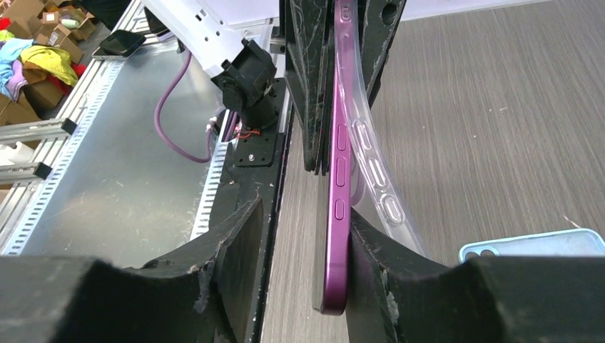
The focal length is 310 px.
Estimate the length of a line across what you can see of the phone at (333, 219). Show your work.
Actual span ≈ 8.1 cm
Edges: (328, 313), (340, 95)
Apparent span = √((340 − 328)² + (313 − 95)²) = 218 px
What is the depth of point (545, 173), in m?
0.40
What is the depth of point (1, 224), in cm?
59.0
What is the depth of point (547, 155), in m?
0.41
